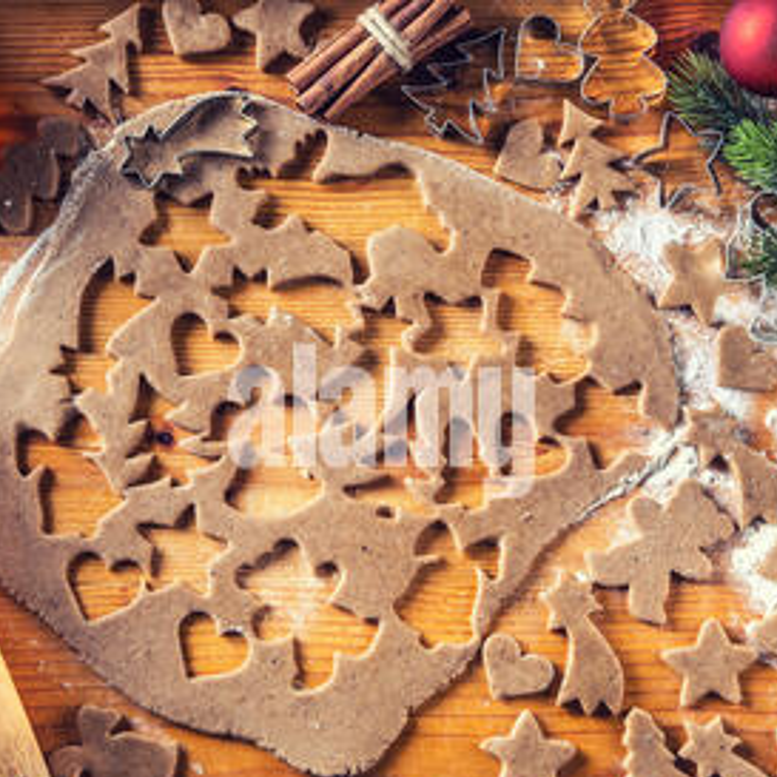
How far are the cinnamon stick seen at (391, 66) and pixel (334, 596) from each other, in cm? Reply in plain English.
Close to 28.7cm.
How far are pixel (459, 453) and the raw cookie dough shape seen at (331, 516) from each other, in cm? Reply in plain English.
Close to 7.8cm.
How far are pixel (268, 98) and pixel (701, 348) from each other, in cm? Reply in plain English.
Close to 27.5cm.
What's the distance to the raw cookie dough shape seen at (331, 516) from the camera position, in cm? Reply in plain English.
I'd estimate 98.9cm.
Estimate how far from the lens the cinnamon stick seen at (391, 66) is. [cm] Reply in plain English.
Approximately 98.0cm.
